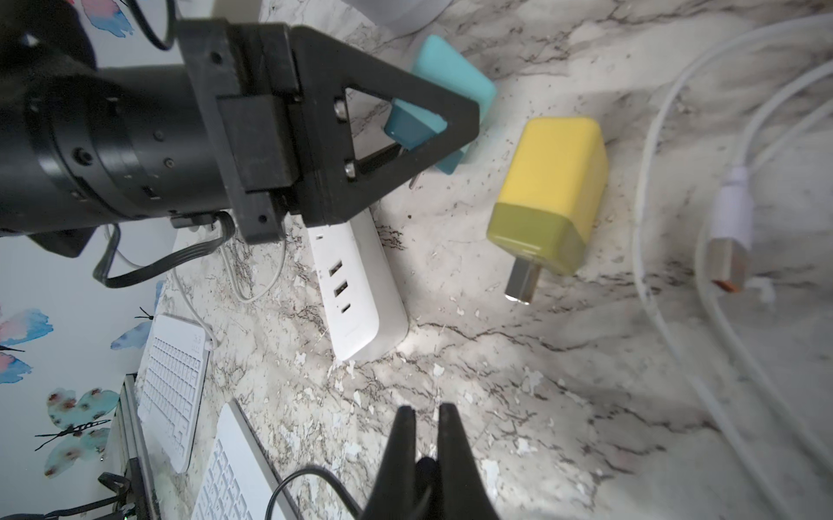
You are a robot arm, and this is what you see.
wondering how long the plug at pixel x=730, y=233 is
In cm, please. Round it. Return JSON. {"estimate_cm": 4}
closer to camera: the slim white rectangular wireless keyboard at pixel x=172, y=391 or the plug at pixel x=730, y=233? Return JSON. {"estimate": "plug"}
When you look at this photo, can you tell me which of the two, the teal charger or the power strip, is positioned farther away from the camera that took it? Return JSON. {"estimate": "power strip"}
